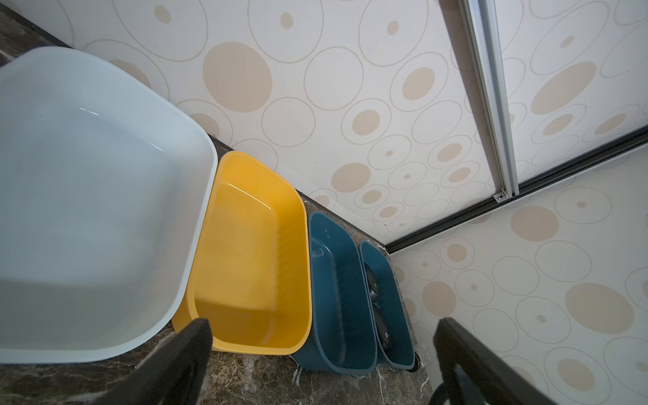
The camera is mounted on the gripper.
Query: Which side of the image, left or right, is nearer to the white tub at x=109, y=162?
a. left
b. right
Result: a
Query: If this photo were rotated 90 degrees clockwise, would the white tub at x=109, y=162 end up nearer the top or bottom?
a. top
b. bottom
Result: a
